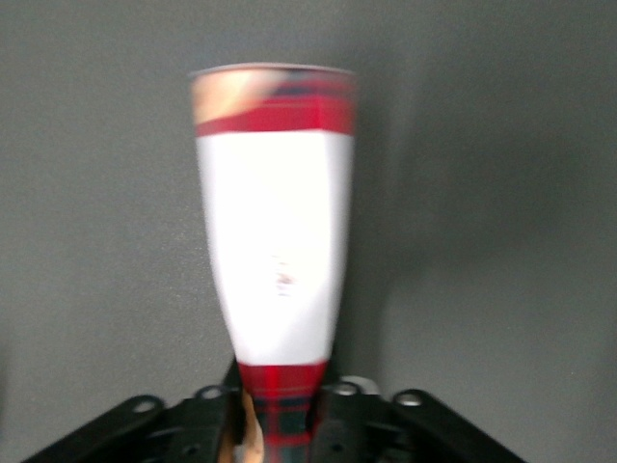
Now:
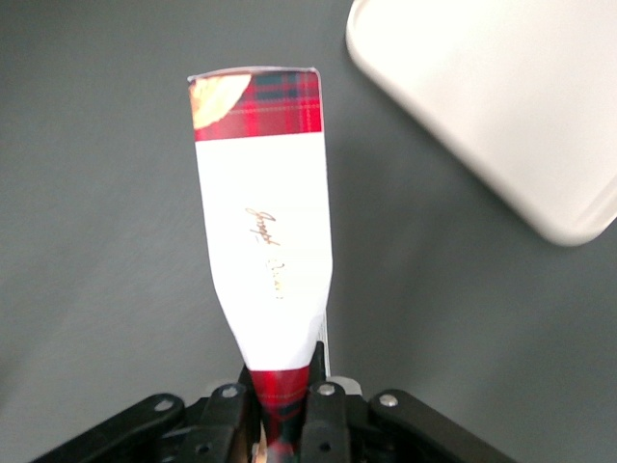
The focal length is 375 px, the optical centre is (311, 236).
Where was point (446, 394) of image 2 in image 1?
[601, 161]
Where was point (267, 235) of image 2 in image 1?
moved
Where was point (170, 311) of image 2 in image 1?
[145, 176]
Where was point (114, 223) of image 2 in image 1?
[22, 74]
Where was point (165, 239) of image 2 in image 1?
[100, 72]
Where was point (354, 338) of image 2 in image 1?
[424, 120]
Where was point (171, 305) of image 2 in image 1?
[143, 167]
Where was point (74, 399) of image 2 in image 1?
[71, 341]
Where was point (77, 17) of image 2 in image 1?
out of view
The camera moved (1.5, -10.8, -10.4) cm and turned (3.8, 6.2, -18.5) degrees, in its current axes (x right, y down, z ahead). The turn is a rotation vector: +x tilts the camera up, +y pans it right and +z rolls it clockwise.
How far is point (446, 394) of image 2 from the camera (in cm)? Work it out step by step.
In image 1: (601, 161)
Lens distortion: small
Corrected for the turn = (601, 161) rotated by (-3.8, -6.2, 18.5) degrees = (545, 273)
Parallax in y = 273 - 394 = -121 px
Pixels from centre = 273 - 236 = 37 px
Depth = (focal length * move down - pixels from centre * move ahead) / parallax = (375 * (-10.8) - 37 * (-10.4)) / (-121) = (-4050 - (-384.8)) / (-121) = -3665.2 / (-121) = 30.3 cm
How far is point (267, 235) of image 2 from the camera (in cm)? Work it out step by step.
In image 1: it moved, so can't triangulate
Depth ~ 11.1 cm
